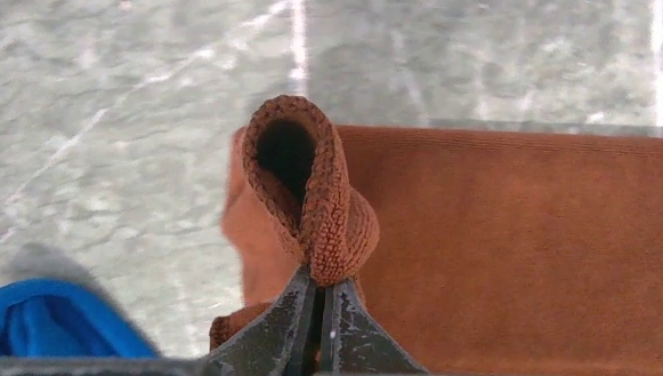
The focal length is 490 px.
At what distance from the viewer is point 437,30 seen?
10.25 inches

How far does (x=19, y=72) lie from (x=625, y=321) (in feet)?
1.266

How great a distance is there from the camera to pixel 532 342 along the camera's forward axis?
0.290 m

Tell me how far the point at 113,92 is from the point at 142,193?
6.1 centimetres

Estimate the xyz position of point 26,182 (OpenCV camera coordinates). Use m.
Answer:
(-0.191, -0.003, 0.315)

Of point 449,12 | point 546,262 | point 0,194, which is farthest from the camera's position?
point 0,194

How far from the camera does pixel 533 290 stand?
28.3 cm

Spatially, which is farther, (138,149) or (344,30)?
(138,149)

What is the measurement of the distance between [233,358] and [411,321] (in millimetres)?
232

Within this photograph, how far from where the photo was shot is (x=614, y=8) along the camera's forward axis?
246 mm

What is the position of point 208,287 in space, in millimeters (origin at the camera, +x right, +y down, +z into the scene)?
(-78, 64, 314)

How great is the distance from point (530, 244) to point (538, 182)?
36 millimetres

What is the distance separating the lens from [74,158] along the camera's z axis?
0.306 meters

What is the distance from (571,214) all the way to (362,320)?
0.216m

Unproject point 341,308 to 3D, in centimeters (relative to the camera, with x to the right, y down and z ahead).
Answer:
(0.2, 2.5, 10.2)

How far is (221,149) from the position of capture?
0.292 m

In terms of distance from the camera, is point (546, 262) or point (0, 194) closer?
point (546, 262)

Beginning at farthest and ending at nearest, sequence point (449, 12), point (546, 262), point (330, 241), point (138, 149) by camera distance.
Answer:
point (138, 149) → point (546, 262) → point (449, 12) → point (330, 241)

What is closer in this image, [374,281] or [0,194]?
[374,281]

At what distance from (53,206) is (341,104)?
0.640ft

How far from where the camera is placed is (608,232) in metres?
0.269

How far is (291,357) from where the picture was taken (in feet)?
0.256

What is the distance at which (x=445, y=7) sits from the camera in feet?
0.844
